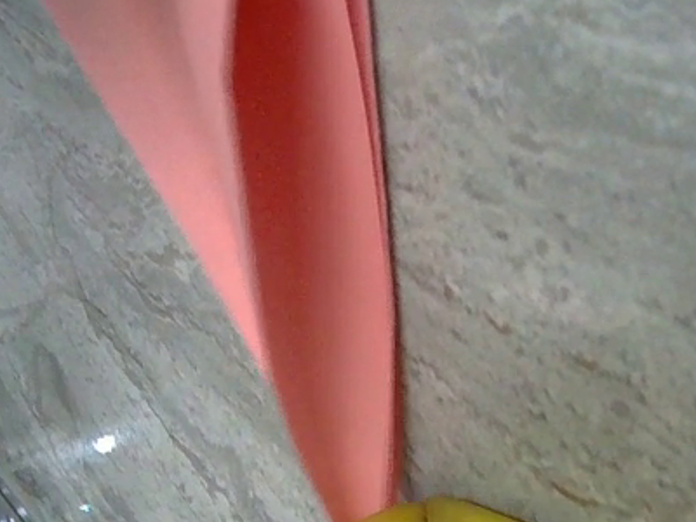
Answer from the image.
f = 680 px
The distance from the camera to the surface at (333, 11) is 8.2 cm.
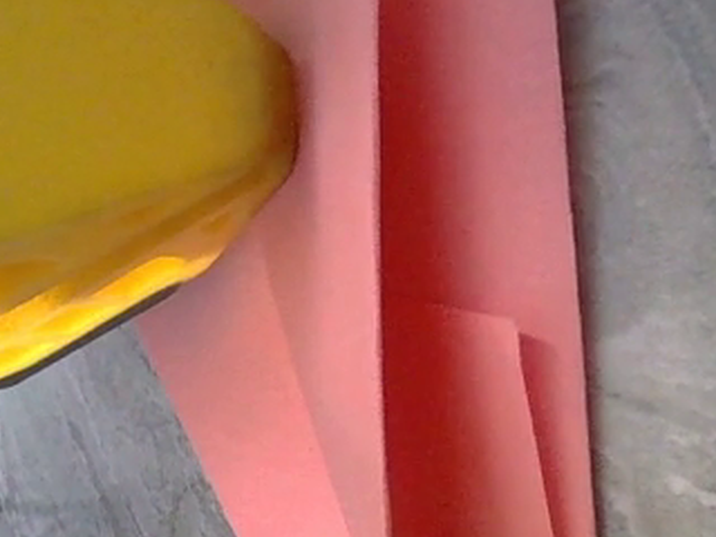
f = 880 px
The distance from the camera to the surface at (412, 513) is 8.9 cm.
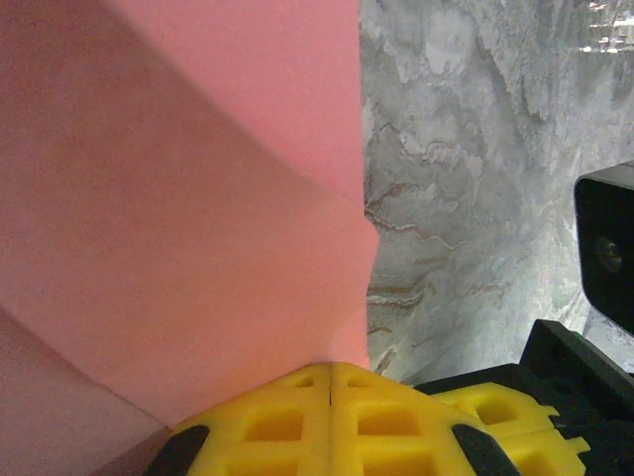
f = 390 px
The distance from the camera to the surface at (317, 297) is 8.1 cm.
